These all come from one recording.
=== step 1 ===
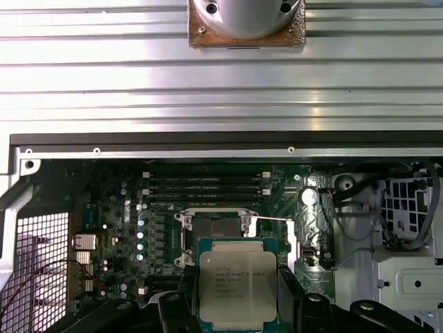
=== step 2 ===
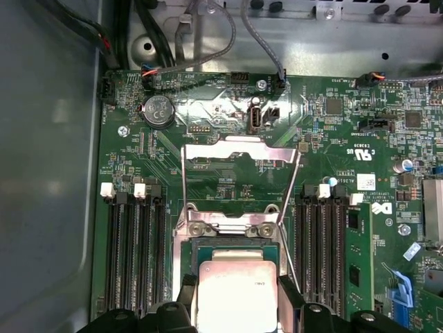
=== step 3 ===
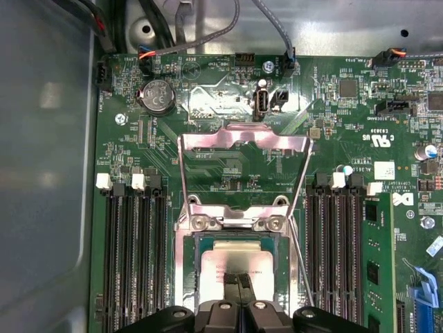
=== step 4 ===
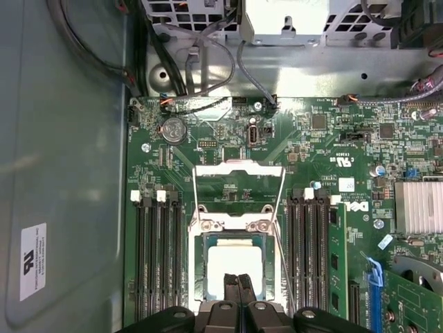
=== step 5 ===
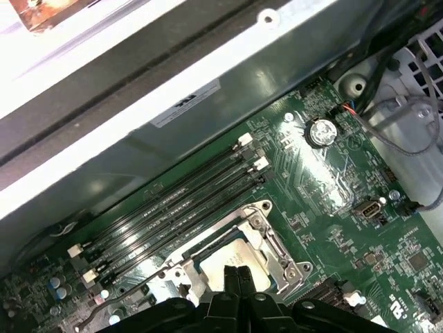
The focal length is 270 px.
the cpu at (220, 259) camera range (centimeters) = 19.8
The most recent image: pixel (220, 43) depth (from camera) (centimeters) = 6.2
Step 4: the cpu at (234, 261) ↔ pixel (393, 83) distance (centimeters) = 21.3
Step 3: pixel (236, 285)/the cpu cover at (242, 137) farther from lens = pixel (236, 285)
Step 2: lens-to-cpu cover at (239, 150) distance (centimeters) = 13.9
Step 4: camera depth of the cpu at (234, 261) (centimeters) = 21.6
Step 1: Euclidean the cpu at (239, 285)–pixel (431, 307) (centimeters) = 21.6
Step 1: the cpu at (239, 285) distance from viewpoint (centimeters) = 14.9
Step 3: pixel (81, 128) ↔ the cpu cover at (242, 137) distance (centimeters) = 10.4
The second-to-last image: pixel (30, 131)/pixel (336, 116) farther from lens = pixel (336, 116)
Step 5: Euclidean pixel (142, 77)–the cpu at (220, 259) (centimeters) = 16.2
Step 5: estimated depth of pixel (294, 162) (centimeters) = 21.0
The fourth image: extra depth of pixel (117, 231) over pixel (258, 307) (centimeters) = 11.0
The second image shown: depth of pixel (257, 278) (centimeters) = 14.4
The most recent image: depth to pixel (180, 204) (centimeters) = 20.7
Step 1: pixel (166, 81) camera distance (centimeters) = 37.0
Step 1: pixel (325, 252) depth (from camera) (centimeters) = 33.0
